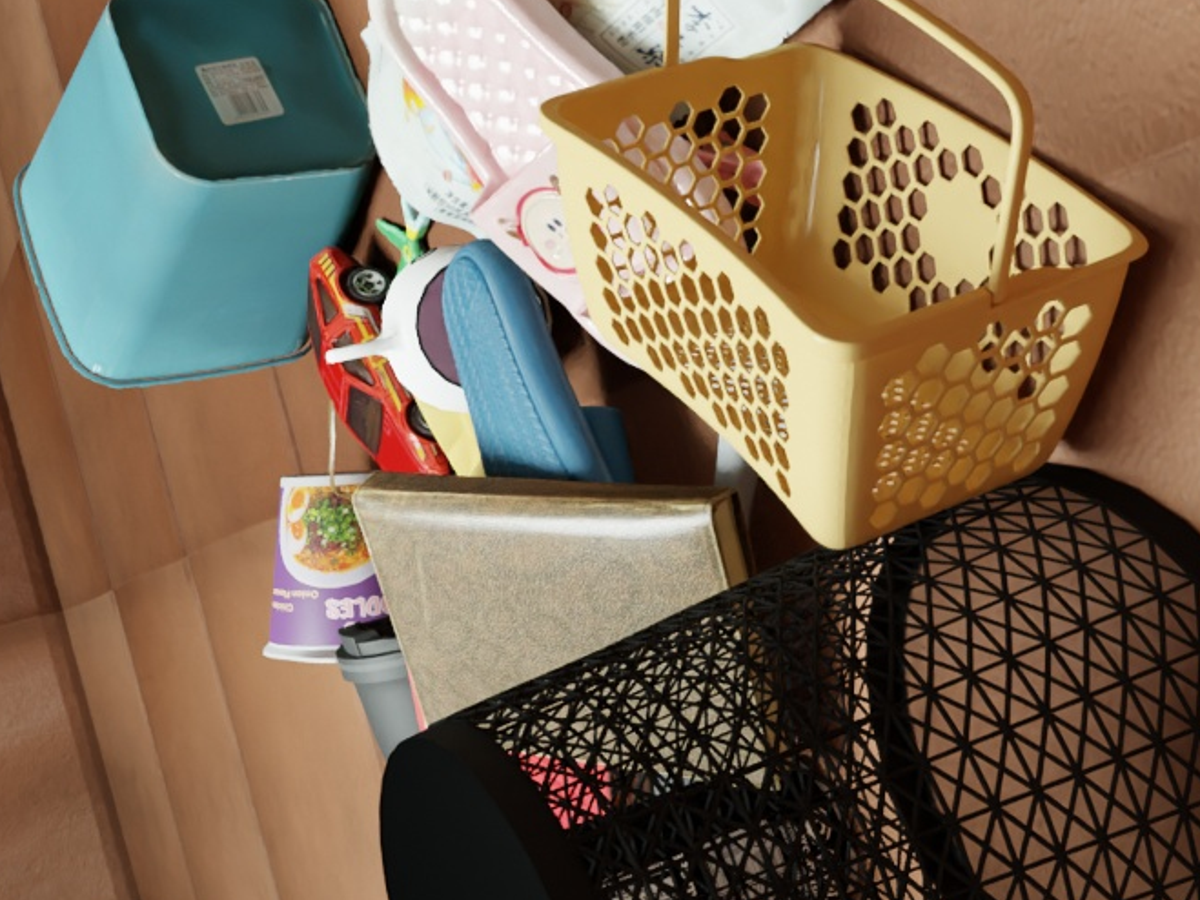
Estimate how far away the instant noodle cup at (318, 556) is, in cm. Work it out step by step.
Edge pixels: (339, 474), (322, 663)
Physical size ≈ 13.2 cm
Size in pixels = sqrt((339 - 322)^2 + (663 - 474)^2) = 190 px
Focal length ≈ 1670 px
Distance = focal length * physical size / size in pixels = 1670 * 13.2 / 190 = 116.0 cm
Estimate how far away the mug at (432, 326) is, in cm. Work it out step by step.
Edge pixels: (330, 366), (487, 242)
Physical size ≈ 10.7 cm
Size in pixels = sqrt((487 - 330)^2 + (366 - 242)^2) = 200 px
Distance = focal length * physical size / size in pixels = 1670 * 10.7 / 200 = 89.3 cm
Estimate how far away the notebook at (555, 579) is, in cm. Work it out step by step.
Edge pixels: (356, 521), (750, 524)
Physical size ≈ 18.4 cm
Size in pixels = sqrt((750 - 356)^2 + (524 - 521)^2) = 394 px
Distance = focal length * physical size / size in pixels = 1670 * 18.4 / 394 = 78.0 cm
